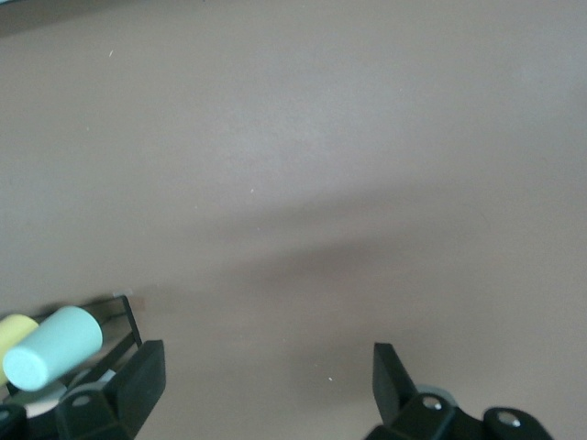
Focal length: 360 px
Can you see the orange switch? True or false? False.
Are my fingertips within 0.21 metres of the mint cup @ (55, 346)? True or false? False.
